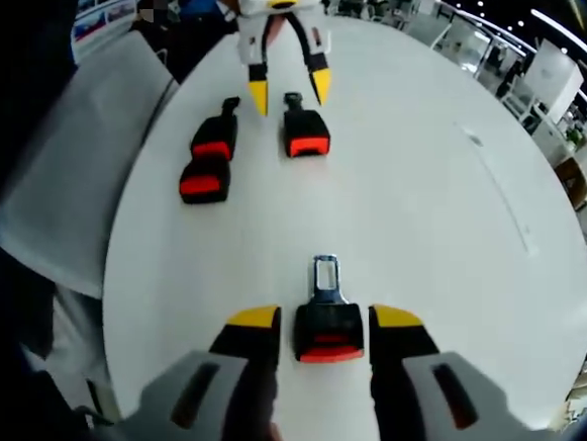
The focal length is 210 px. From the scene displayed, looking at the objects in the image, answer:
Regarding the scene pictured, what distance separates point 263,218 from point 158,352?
0.170m

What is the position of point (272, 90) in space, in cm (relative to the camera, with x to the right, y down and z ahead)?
(-4.1, -22.5, 32.2)

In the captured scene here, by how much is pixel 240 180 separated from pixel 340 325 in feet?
0.567

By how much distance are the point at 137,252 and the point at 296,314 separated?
176 mm

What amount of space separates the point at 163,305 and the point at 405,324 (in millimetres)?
194

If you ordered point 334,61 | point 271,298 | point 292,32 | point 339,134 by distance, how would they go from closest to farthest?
point 271,298 → point 339,134 → point 334,61 → point 292,32

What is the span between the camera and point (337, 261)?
0.591 feet

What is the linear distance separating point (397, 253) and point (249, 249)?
14.1 centimetres

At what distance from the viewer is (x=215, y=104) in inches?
11.88

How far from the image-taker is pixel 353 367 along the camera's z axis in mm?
142

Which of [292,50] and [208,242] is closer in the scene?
[208,242]

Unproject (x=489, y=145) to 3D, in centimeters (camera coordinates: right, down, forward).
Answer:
(43.4, -16.8, 30.3)

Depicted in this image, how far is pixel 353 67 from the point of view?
0.399 metres

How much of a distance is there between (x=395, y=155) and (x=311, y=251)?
0.582 ft

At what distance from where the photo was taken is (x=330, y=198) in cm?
21.6

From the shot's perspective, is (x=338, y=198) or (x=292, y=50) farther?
(x=292, y=50)

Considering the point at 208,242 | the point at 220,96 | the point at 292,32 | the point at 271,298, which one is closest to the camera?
the point at 271,298

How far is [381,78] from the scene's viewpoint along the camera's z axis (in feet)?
1.247

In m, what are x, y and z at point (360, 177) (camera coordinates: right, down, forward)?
(0.075, -0.049, 0.231)

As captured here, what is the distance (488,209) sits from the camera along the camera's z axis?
0.718 ft

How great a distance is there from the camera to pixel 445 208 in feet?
0.707

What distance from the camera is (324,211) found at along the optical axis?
0.209 m
